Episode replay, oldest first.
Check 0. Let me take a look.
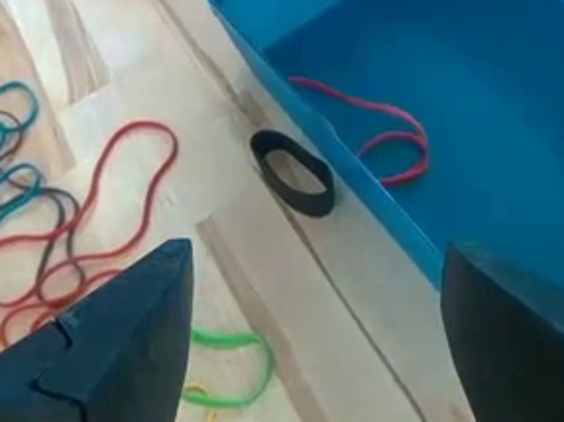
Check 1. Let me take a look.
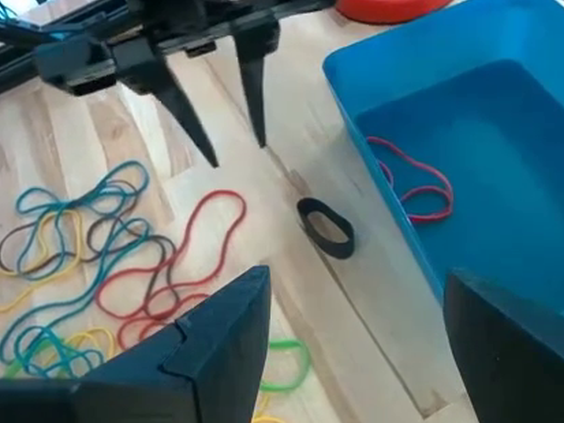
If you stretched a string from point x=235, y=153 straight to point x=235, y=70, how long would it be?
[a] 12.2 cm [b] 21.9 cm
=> [a]
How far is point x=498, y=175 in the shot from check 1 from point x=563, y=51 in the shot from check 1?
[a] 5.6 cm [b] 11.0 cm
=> [b]
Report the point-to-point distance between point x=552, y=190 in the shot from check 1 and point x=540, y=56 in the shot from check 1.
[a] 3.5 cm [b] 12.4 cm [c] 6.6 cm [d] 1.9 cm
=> [b]
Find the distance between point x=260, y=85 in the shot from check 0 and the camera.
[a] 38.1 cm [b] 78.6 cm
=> [a]
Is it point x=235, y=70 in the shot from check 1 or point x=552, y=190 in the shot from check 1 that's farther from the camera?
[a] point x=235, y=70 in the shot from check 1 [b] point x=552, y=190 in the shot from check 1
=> [a]
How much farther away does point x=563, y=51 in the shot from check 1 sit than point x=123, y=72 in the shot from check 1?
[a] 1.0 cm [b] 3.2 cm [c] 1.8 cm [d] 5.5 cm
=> [d]
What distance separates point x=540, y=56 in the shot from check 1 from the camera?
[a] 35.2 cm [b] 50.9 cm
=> [a]
